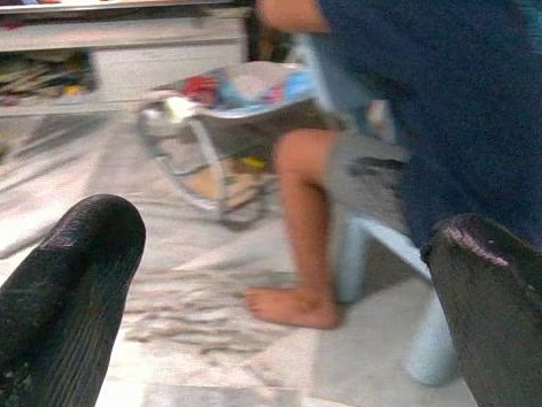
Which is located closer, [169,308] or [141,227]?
[141,227]

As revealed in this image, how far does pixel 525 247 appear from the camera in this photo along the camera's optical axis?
3.26 inches

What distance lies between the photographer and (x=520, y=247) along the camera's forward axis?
83 mm

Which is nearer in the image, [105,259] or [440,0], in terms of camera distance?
[105,259]

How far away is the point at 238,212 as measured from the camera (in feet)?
4.246

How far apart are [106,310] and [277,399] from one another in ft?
2.886

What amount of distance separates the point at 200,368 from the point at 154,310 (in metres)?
0.185

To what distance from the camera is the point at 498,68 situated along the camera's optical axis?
619 millimetres

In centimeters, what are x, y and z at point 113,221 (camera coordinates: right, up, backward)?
(-3.1, -0.4, -9.0)

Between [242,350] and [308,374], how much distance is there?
0.141 meters

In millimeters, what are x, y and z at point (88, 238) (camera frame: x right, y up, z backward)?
(-32, -6, -80)

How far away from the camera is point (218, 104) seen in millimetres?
1486

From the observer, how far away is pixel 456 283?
9.3cm

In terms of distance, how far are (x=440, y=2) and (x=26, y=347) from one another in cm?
66.5

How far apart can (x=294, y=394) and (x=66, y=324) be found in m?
0.899

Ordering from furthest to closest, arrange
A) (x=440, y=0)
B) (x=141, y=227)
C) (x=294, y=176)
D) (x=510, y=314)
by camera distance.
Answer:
1. (x=294, y=176)
2. (x=440, y=0)
3. (x=141, y=227)
4. (x=510, y=314)

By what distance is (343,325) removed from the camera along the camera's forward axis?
1009mm

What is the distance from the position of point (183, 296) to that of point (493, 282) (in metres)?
1.038

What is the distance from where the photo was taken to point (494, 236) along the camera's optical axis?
0.087 meters

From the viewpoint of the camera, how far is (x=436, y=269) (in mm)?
102

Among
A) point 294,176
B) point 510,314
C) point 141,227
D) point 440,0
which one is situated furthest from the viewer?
point 294,176

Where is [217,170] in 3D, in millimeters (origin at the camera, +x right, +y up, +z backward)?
(-132, 80, -1143)

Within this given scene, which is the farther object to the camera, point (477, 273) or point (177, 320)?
point (177, 320)
